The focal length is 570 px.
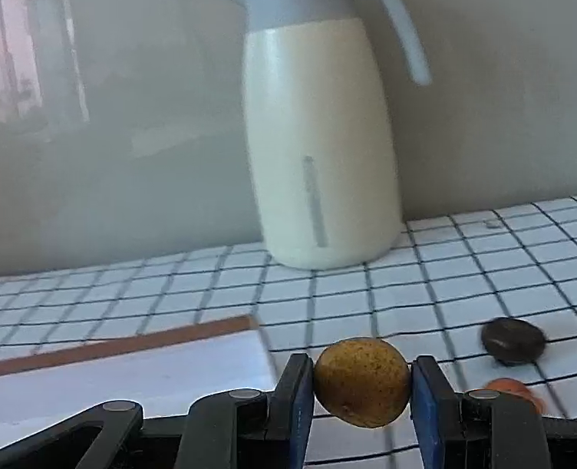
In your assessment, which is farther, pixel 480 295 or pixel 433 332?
pixel 480 295

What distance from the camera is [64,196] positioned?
63.9cm

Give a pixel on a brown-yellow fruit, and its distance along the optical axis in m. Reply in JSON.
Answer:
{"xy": [362, 381], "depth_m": 0.139}

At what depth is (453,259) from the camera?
1.576 ft

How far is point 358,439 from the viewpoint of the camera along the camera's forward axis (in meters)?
0.29

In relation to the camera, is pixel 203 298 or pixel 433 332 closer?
pixel 433 332

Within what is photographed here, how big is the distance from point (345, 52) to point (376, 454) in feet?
1.07

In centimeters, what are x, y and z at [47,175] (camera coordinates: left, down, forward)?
(28.6, -6.8, 63.3)

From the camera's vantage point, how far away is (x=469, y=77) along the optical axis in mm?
561

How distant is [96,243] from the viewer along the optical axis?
652mm

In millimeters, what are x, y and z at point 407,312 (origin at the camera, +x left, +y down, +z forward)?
(-86, 57, 409)

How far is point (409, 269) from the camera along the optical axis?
478 mm

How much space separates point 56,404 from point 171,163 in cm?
33.4

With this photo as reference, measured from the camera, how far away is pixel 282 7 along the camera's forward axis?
0.45 metres

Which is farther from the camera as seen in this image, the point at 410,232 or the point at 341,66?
the point at 410,232

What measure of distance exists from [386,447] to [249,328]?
0.11 m

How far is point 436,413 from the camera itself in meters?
0.11

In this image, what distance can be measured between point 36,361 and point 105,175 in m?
0.33

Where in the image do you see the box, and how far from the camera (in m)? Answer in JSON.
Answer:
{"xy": [57, 378], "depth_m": 0.336}
